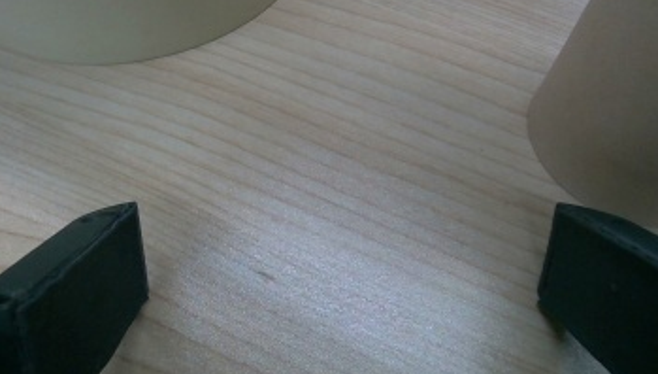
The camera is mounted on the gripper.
1. Which is nearest the camera out of point (110, 87) and point (600, 61)?
[A] point (110, 87) [B] point (600, 61)
B
2. At what distance from the camera does point (12, 276) appear?
[A] 5.4 centimetres [B] 2.7 centimetres [C] 1.4 centimetres
A
3. How far into the scene is point (406, 182), counting from the camera?
[A] 16.7 centimetres [B] 11.3 centimetres
B
4. What's the depth of point (315, 101) in this frame?
[A] 6.3 centimetres [B] 12.3 centimetres [C] 3.2 centimetres [D] 24.2 centimetres
B
